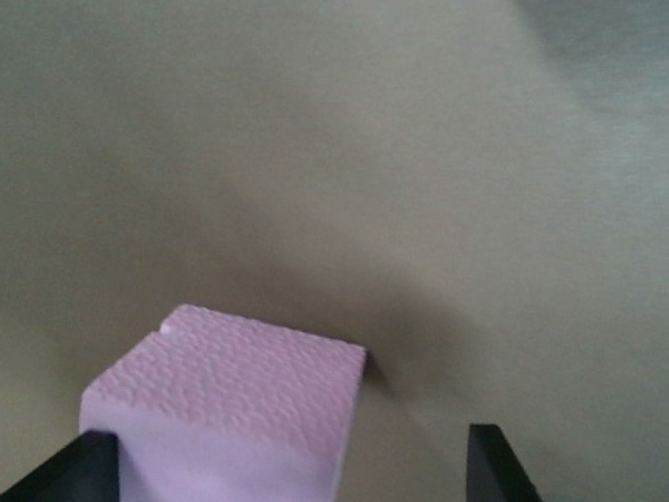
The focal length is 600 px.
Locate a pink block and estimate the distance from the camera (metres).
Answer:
(238, 461), 0.134 metres

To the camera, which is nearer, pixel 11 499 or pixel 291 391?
pixel 11 499

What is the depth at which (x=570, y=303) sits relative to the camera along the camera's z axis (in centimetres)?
17.3

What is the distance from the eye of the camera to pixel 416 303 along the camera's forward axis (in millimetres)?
179

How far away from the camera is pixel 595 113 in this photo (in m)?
0.158

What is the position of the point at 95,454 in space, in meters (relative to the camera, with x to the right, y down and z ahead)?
(-0.053, 0.045, 0.134)

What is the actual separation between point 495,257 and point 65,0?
143mm

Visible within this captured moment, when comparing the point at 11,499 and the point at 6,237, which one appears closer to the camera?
the point at 11,499

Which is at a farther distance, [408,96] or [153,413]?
[408,96]

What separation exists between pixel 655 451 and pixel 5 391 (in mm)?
212

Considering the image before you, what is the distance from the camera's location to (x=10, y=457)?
213mm

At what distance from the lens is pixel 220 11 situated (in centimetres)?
16.3

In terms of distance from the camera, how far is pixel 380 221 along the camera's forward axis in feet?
0.569

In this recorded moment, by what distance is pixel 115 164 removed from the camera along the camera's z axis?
179 mm

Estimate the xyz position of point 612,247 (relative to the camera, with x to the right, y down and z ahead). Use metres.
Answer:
(0.078, -0.001, 0.168)

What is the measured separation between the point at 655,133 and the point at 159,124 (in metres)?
0.138

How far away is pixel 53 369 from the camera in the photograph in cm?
20.1

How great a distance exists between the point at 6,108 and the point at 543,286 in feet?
0.551
